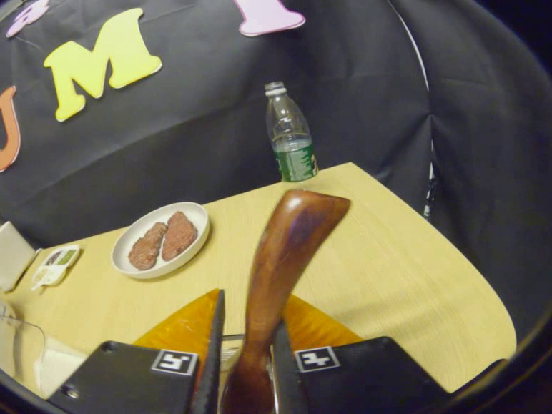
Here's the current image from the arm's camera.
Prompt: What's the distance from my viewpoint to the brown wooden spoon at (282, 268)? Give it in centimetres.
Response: Depth: 7.8 centimetres.

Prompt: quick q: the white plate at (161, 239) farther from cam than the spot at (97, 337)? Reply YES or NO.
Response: YES

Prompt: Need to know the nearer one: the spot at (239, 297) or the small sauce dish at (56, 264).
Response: The spot at (239, 297), by the look of it.

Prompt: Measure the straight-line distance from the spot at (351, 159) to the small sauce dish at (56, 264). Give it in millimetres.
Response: ~848 millimetres

